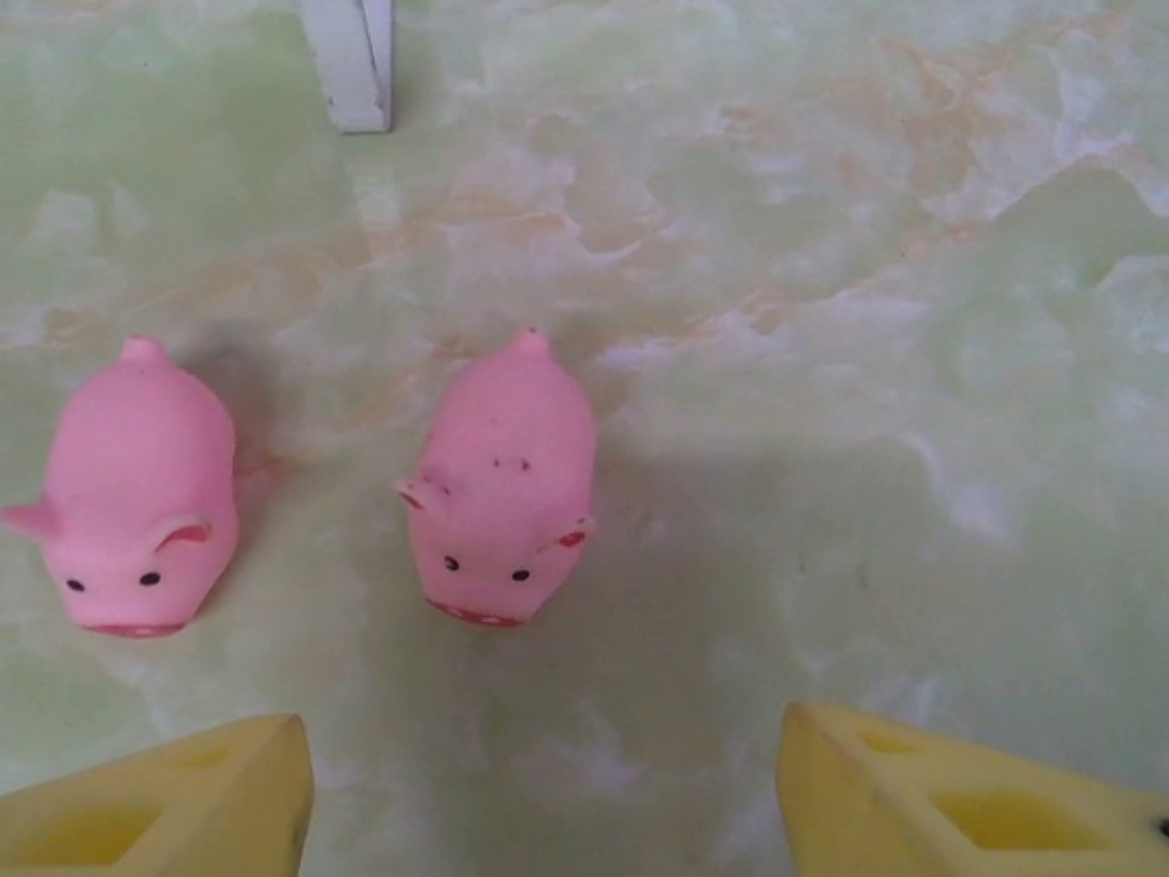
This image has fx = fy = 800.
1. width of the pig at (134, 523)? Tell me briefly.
Width-wise, the pig at (134, 523) comes in at 3.5 cm.
